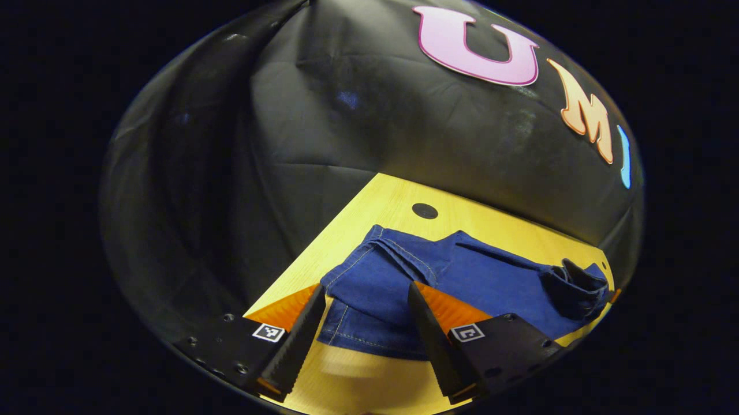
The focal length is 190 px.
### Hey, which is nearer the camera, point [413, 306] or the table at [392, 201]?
Point [413, 306]

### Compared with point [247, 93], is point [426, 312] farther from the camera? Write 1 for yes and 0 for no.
0

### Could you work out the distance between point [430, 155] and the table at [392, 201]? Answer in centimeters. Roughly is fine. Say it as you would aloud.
Sixteen centimetres

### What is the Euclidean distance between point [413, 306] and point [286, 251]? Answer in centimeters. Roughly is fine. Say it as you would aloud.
Sixty centimetres

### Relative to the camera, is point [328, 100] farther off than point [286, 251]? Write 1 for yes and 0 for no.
0

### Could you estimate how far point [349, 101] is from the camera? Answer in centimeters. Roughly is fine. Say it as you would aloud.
Thirty-six centimetres

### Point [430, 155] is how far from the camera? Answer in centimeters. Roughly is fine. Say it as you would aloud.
Thirty-nine centimetres

